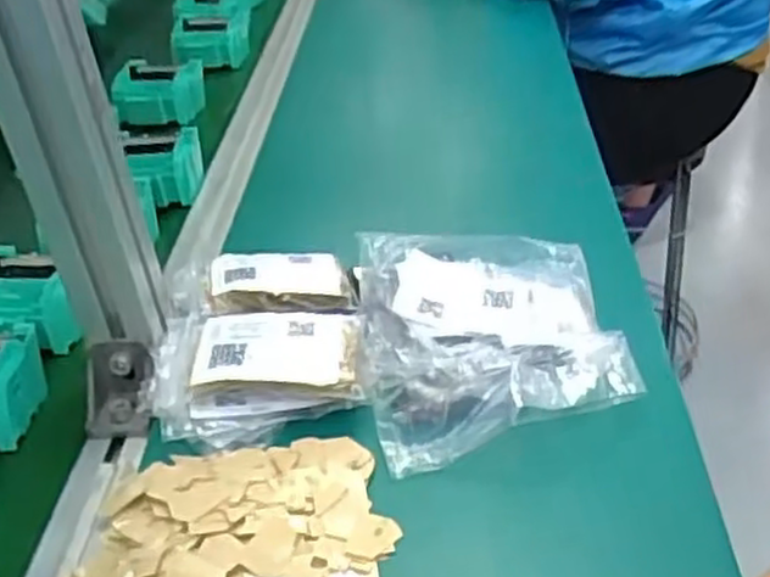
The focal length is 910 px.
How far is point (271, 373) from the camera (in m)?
0.51
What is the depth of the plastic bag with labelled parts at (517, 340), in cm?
55.5
